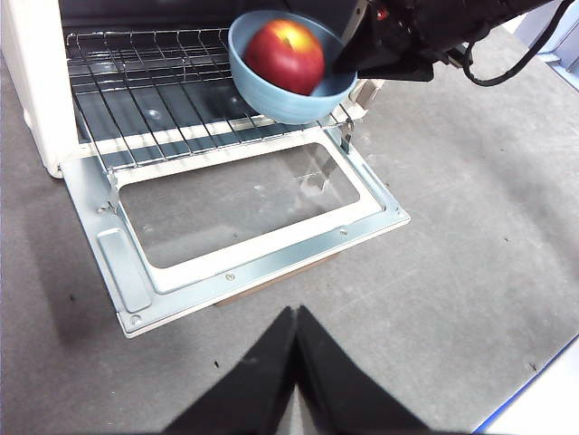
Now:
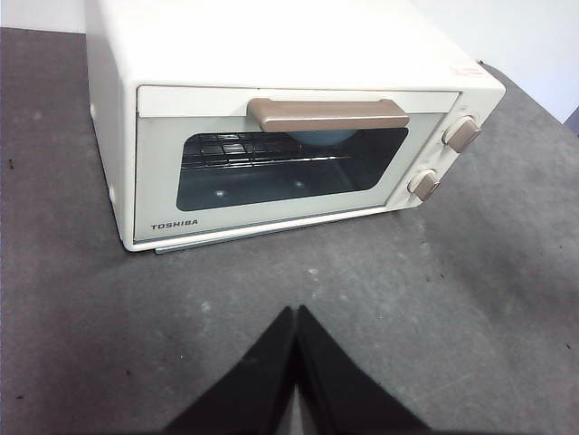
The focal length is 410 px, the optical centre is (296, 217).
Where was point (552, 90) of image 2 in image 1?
out of view
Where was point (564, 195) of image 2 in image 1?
[506, 100]
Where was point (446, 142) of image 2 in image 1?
hidden
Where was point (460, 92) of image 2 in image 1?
out of view
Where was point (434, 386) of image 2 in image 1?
[380, 283]
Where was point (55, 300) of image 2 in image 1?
out of view
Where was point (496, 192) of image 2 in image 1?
[440, 101]
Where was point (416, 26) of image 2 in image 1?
out of view
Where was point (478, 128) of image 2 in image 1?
hidden
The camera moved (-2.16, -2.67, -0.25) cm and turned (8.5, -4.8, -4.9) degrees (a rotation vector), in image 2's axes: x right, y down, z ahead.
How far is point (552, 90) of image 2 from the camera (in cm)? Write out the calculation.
In image 1: out of view, so can't triangulate
Depth ≈ 135.0 cm
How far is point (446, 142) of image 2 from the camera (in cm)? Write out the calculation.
In image 1: hidden, so can't triangulate
Depth ≈ 43.6 cm
